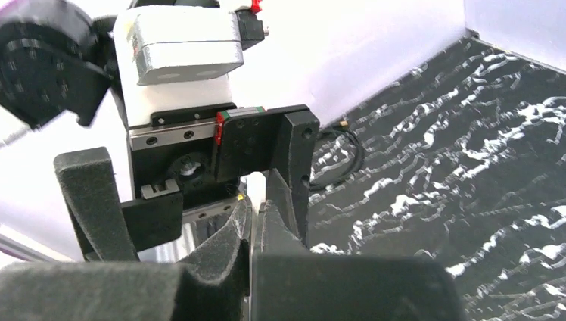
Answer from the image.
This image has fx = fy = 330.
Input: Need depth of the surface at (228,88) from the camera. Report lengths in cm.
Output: That's 18.3 centimetres.
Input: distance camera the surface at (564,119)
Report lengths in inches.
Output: Roughly 19.7 inches from the viewpoint.
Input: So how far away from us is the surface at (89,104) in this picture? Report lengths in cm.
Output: 20.5 centimetres from the camera.
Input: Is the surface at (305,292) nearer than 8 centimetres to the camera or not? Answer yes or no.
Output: Yes.
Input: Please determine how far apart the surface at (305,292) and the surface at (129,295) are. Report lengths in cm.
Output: Around 1.7 centimetres, point to point.
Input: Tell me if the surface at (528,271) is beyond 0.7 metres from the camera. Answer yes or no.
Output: No.
